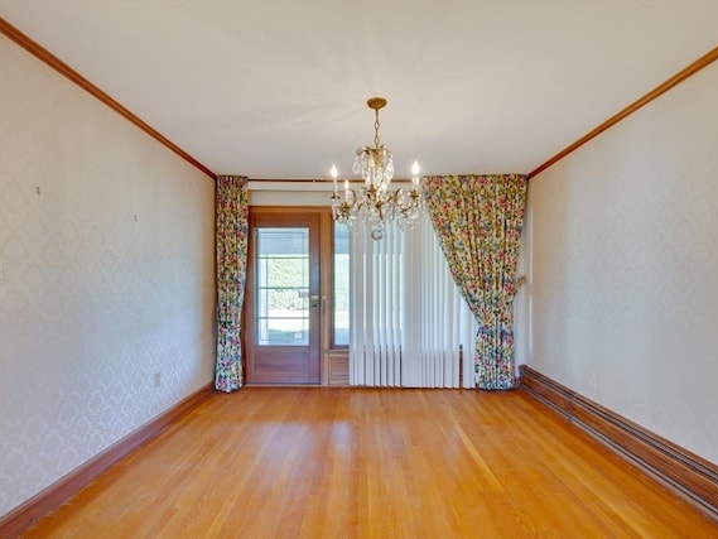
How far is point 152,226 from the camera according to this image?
317 cm

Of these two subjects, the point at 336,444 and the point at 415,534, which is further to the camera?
the point at 336,444

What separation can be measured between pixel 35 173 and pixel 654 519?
3771 mm

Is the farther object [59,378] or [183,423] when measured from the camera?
[183,423]

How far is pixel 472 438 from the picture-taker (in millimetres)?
3056

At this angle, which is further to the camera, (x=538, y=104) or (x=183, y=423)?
(x=183, y=423)

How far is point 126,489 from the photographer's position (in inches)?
92.7

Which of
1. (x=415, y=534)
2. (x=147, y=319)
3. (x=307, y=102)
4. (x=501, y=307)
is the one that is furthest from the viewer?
(x=501, y=307)

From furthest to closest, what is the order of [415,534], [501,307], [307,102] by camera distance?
[501,307]
[307,102]
[415,534]

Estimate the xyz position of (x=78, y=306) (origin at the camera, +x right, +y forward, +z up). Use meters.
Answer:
(-1.71, 2.34, -0.22)

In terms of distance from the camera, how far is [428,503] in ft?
7.18

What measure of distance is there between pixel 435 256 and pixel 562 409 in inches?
78.6

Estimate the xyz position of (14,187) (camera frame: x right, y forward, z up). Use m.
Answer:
(-1.72, 1.92, 0.41)

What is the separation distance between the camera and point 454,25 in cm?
182

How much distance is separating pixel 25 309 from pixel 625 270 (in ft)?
12.2

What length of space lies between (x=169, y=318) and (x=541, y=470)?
3202mm

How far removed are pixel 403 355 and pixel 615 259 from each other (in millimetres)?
2411

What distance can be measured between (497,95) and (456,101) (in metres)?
0.27

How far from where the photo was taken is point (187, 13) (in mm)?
1743

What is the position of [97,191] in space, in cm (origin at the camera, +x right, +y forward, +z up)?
(-172, 251, 51)

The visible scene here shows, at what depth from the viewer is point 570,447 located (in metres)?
2.87

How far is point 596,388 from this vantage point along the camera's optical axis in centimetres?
309

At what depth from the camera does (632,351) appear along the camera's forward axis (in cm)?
267
